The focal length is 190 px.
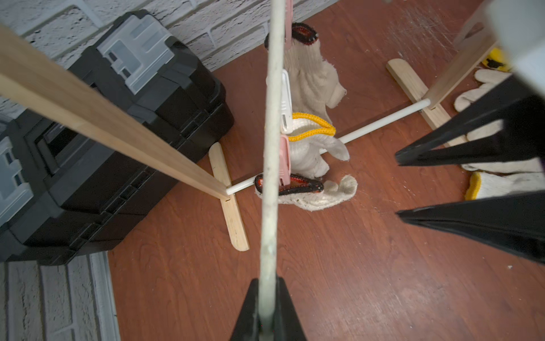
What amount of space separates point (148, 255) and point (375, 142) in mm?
531

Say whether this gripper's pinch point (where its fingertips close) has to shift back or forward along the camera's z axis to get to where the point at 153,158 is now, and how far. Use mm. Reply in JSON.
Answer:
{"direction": "forward", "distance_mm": 85}

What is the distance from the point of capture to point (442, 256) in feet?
1.04

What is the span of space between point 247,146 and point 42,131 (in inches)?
13.07

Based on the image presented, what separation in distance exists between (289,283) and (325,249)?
0.288 ft

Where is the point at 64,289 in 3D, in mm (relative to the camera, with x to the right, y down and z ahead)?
(-423, 218, 394)

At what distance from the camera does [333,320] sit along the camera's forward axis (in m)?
0.33

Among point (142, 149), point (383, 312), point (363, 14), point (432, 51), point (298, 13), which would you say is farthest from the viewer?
point (298, 13)

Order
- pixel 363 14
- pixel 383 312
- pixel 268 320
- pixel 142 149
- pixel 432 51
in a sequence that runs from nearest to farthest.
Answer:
pixel 268 320, pixel 142 149, pixel 383 312, pixel 432 51, pixel 363 14

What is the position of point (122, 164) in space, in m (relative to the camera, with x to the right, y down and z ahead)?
(-0.223, -0.017, 0.293)

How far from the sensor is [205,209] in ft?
1.38

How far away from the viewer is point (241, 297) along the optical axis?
0.37 meters

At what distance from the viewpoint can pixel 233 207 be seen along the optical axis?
1.292ft

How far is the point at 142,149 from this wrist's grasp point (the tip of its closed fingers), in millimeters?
149

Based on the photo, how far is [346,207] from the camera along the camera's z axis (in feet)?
1.19

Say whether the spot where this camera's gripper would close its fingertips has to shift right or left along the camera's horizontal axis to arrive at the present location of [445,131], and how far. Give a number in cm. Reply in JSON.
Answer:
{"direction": "right", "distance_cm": 11.8}

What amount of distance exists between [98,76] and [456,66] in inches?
21.16

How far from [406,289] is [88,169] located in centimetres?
52.1

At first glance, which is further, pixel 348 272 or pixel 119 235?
pixel 119 235

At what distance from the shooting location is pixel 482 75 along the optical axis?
365 mm

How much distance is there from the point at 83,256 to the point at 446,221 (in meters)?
0.64

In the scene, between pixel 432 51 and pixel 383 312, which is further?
pixel 432 51

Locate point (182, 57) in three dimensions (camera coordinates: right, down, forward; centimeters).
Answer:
(-12.9, -16.6, 28.6)

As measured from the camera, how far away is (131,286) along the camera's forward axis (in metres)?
0.41

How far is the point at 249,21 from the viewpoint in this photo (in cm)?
46.1

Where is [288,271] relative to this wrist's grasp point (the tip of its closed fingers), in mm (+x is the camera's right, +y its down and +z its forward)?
(38, 118, 264)
